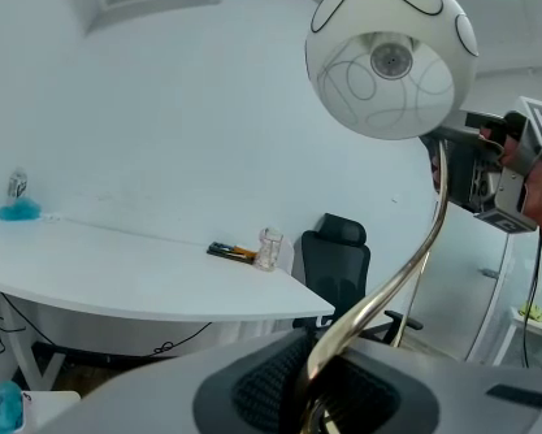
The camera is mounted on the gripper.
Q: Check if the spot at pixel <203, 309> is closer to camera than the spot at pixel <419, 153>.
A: Yep
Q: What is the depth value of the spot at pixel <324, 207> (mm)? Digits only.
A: 1185
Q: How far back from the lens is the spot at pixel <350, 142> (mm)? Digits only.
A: 1211
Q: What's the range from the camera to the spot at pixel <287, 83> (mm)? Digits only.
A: 996
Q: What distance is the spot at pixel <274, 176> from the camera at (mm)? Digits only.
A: 1041
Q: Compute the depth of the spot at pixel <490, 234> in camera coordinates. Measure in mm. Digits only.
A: 1240
